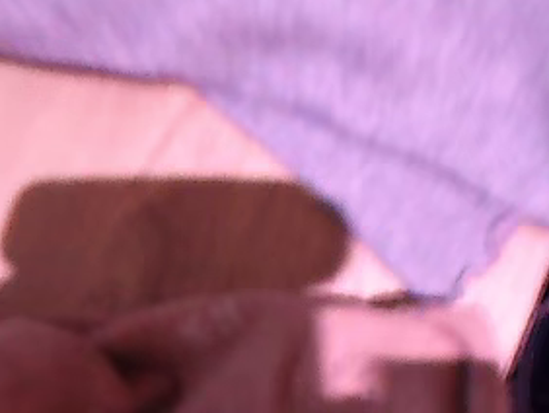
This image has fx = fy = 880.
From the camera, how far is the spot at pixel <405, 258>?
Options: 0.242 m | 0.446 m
0.242 m
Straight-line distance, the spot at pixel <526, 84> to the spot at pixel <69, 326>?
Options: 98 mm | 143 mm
143 mm
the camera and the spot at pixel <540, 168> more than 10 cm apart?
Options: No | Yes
Yes
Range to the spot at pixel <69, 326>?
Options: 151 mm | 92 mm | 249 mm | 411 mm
249 mm
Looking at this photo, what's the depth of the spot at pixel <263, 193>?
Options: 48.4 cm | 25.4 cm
25.4 cm
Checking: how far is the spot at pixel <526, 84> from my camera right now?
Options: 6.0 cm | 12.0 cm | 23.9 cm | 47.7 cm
23.9 cm
